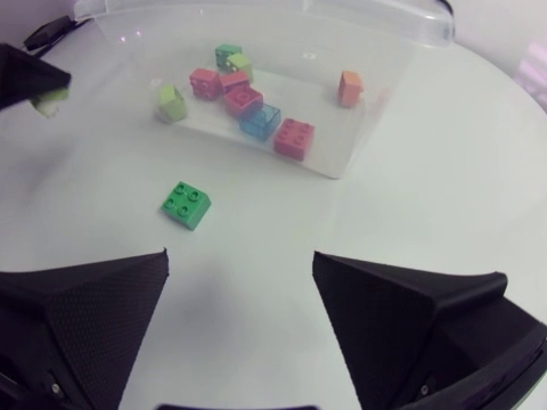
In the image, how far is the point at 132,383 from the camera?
0.523ft

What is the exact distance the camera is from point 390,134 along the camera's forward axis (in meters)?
0.271

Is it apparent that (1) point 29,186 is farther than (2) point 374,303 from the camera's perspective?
Yes

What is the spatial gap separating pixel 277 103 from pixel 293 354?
7.65 inches

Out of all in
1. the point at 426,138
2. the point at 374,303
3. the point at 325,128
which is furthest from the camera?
the point at 426,138

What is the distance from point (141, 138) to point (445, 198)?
1.153 ft

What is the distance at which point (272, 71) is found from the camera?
0.158 metres

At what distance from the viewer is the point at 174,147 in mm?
266

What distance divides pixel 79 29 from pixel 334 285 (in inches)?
38.77

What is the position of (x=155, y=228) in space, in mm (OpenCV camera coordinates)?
(-110, 23, 224)

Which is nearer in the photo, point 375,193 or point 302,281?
point 302,281

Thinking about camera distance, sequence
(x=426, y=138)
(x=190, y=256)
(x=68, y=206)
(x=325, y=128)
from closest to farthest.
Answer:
1. (x=325, y=128)
2. (x=190, y=256)
3. (x=68, y=206)
4. (x=426, y=138)

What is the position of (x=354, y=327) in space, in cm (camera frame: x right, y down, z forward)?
(2.8, 4.1, 7.7)

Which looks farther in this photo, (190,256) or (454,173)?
(454,173)

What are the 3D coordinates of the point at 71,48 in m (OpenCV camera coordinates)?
(-0.541, -0.428, 0.446)

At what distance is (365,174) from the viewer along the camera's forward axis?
24.7 centimetres

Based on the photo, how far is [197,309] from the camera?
19.3 cm

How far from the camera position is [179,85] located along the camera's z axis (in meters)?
0.207

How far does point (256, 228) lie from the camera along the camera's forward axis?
0.738ft

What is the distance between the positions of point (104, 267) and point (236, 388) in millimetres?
161

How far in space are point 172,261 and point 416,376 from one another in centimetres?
20.6

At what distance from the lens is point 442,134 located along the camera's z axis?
0.896 ft

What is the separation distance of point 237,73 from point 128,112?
0.216 meters
